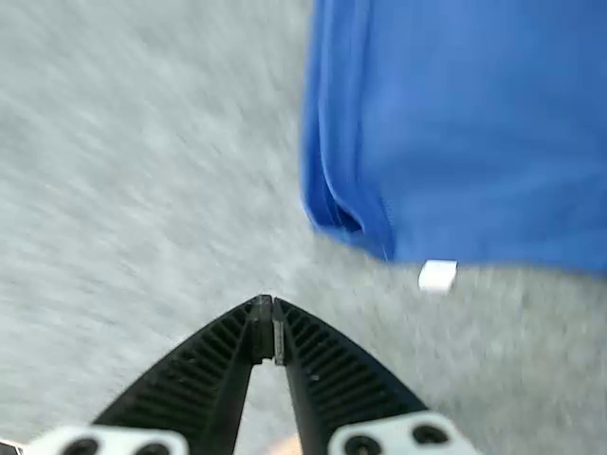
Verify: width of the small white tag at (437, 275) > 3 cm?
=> no
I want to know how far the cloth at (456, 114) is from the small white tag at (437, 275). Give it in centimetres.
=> 7.7 cm
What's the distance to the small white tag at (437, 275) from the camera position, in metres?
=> 0.212 m
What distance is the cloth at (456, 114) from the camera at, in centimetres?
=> 18.6 cm
